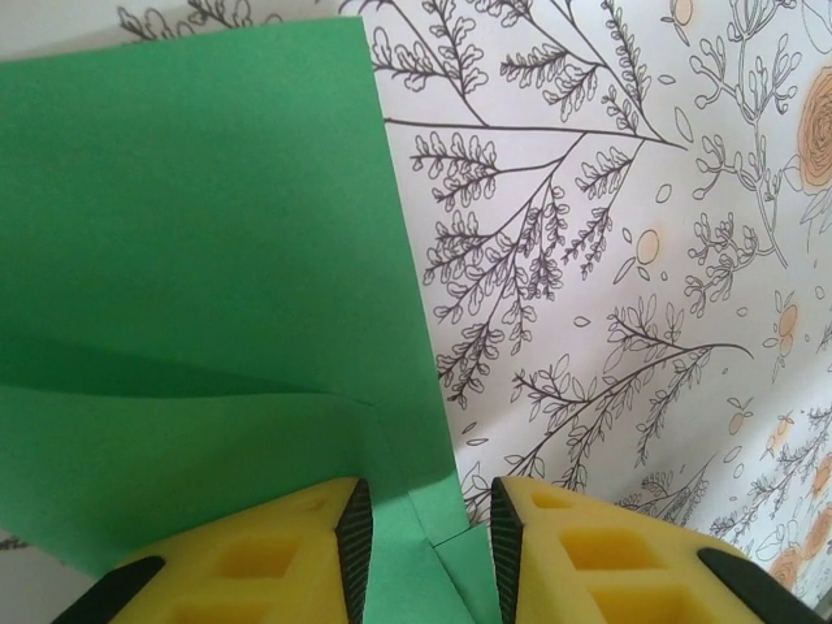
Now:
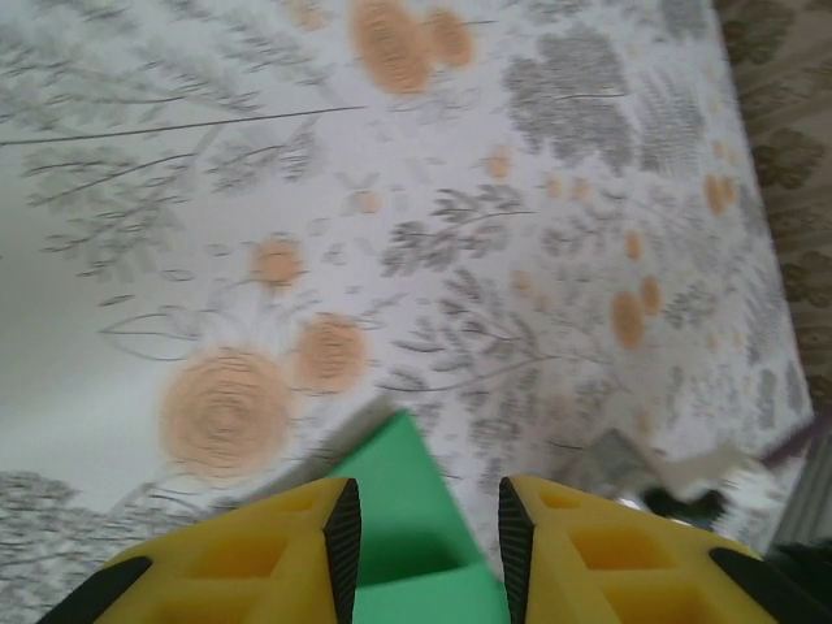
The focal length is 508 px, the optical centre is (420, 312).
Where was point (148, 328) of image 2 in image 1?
out of view
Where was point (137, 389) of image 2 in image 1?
out of view
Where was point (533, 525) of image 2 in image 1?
on the gripper
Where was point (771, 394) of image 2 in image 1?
out of view
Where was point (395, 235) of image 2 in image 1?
out of view
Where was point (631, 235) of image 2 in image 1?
out of view
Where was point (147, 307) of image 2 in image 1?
out of view
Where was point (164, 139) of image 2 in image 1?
out of view
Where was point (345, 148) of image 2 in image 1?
out of view
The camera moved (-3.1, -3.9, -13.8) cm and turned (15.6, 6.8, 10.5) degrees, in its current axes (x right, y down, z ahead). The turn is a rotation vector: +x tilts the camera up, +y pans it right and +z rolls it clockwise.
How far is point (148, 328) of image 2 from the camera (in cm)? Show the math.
In image 1: out of view, so can't triangulate
Depth by eye ≈ 15.1 cm
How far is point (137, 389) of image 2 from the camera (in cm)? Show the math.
In image 1: out of view, so can't triangulate
Depth by eye ≈ 14.7 cm
